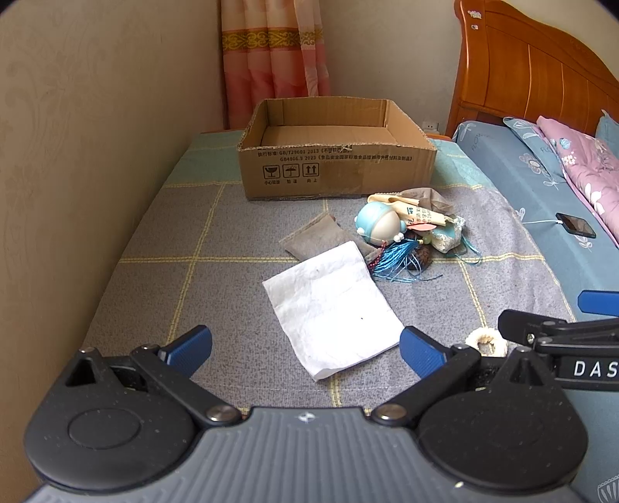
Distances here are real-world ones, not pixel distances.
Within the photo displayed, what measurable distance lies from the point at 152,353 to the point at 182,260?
9.42 inches

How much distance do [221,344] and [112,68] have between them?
0.37 metres

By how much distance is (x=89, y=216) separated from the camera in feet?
0.87

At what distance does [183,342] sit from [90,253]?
0.855ft

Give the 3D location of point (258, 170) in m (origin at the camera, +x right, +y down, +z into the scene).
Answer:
(-0.058, -0.111, 0.341)

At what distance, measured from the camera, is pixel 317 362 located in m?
0.22

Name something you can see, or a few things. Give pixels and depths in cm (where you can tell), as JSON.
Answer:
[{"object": "grey sachet", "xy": [313, 237], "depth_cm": 29.9}, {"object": "grey checked cloth", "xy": [154, 279], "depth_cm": 28.8}, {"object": "phone", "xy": [576, 224]}, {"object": "small patterned pouch", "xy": [448, 236], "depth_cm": 29.2}, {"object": "pink curtain", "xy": [270, 59], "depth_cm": 69.4}, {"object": "cream scrunchie", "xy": [488, 343], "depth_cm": 22.4}]

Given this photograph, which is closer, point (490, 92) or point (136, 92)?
point (136, 92)

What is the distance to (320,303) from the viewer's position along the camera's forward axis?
0.835 feet

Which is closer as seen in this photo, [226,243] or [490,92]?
[226,243]

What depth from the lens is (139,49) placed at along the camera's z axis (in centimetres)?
29.6

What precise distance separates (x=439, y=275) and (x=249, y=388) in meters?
0.22

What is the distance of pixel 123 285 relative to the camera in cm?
28.2

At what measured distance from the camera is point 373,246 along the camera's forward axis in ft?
0.96

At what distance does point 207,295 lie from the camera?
27.4 centimetres

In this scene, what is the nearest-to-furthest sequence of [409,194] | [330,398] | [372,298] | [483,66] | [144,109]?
[330,398] → [372,298] → [409,194] → [144,109] → [483,66]

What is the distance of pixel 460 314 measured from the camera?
0.825 feet

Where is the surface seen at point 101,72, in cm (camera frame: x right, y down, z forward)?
(-25.5, -23.4, 23.3)
